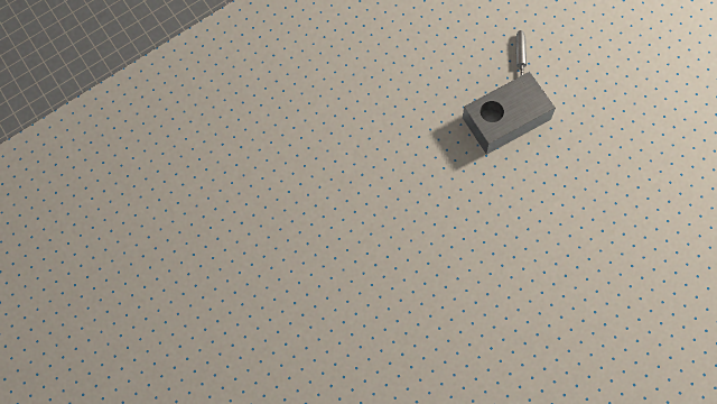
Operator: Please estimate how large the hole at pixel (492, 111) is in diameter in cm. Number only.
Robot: 2
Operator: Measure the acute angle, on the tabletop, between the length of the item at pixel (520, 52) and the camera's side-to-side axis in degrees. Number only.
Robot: 88
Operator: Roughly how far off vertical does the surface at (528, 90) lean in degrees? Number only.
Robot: 90
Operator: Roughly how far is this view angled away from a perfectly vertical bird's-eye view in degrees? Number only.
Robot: 19
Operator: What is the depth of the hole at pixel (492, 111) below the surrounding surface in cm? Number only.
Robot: 2
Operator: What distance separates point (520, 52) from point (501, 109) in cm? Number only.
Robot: 7
